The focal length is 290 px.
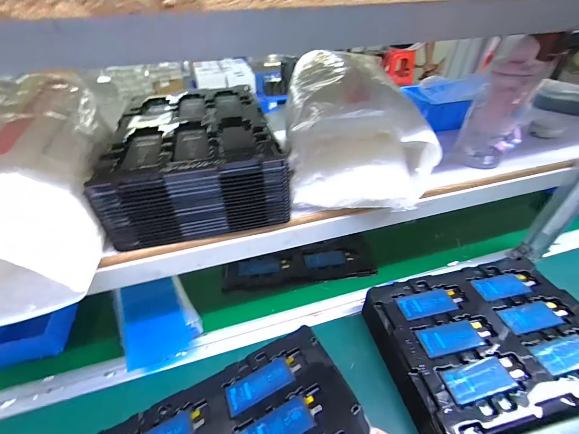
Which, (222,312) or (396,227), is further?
(396,227)

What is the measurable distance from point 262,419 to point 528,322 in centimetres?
42.8

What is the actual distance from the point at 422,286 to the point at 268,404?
0.320m

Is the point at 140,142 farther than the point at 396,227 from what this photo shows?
No

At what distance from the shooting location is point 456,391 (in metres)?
0.392

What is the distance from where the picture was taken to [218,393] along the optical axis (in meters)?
0.419

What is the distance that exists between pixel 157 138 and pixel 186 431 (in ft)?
1.310

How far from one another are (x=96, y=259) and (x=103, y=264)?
3.1 cm

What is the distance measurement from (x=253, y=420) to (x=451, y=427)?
0.813 ft

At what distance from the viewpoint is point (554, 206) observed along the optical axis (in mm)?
573

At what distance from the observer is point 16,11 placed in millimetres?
182

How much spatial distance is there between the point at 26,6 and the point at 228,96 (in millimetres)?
374

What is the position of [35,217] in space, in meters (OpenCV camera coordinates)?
(-0.249, 0.000, 0.286)

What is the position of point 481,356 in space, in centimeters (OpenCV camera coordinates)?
(28.0, 20.5, 42.6)

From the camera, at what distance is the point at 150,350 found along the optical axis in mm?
467

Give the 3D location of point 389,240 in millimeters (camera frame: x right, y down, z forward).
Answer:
(322, 77, 941)

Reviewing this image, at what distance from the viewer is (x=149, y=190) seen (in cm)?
33.7

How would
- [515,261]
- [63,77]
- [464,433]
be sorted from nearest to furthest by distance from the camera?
[464,433]
[63,77]
[515,261]

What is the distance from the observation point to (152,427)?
39.9 centimetres

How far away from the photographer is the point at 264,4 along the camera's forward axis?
8.50 inches

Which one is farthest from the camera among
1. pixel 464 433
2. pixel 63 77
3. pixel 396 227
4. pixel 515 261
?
pixel 396 227

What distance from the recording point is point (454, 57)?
2.309 feet
